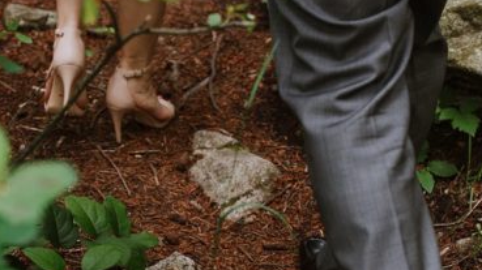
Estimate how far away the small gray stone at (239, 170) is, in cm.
279.1
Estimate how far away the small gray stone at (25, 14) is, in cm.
344.7
